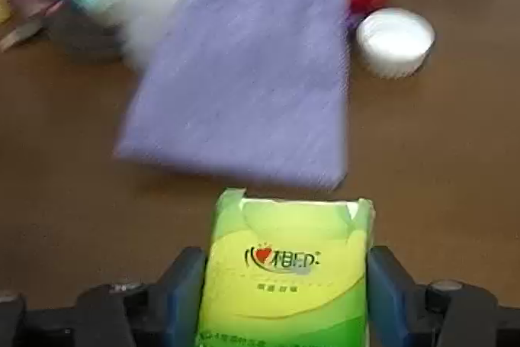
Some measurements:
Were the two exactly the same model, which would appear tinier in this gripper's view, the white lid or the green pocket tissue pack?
The white lid
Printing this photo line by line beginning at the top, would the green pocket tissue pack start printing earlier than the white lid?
No
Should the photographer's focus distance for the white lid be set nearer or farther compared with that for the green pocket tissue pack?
Farther
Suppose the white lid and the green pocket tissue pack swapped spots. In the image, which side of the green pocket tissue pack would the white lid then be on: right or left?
Left
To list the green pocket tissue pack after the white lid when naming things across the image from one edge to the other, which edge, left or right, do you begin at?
Right
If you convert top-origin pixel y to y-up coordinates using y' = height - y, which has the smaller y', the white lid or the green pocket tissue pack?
The green pocket tissue pack
